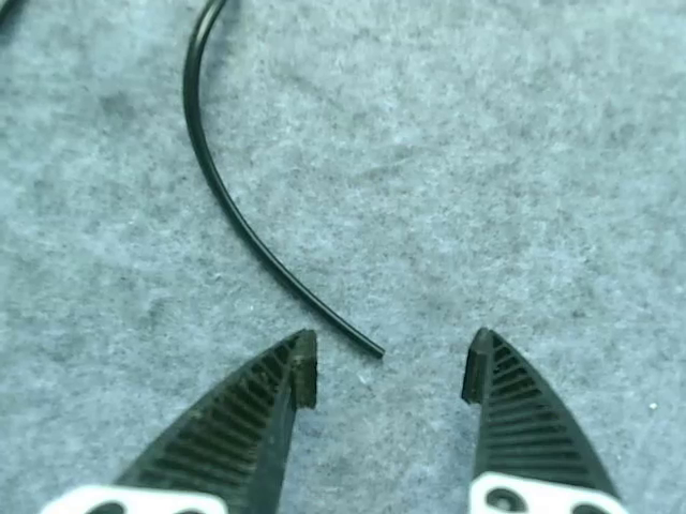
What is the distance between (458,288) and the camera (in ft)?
0.452

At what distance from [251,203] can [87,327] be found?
5.4cm

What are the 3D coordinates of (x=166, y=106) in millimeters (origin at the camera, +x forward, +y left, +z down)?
(133, 52, -42)

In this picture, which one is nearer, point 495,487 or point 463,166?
point 495,487

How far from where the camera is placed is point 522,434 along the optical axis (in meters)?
0.090

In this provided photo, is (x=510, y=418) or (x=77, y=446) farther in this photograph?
(x=77, y=446)

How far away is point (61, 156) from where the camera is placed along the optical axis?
131mm

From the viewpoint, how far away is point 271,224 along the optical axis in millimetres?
134

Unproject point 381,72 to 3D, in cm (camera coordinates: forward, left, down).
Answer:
(13.9, -0.8, -5.3)

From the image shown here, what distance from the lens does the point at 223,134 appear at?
13.4 cm

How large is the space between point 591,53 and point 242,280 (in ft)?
0.399

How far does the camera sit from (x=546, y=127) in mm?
141

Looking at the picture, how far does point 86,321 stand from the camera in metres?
0.129

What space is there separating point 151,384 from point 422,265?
8.1 centimetres

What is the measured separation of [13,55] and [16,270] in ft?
0.193

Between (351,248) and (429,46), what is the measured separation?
0.063 meters

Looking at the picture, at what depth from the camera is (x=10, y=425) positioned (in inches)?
4.99

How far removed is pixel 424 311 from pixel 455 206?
3.1cm

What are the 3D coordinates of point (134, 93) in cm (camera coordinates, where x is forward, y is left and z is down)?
(13.3, 6.0, -4.5)

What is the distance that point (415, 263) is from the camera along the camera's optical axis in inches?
5.39

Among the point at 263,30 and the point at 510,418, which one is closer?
the point at 510,418
